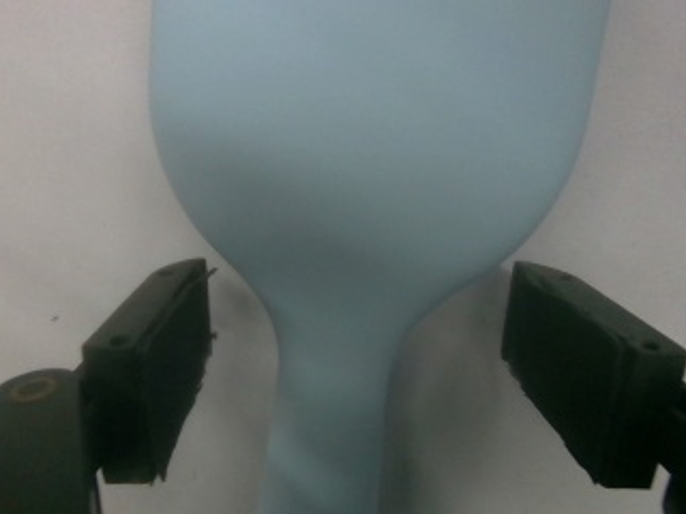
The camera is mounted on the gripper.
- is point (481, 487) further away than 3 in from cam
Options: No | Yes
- Yes
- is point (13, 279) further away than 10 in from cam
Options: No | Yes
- No
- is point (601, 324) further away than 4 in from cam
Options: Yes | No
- No
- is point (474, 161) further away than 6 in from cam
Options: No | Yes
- No
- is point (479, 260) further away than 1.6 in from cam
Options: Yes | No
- Yes
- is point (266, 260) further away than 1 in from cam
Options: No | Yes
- Yes
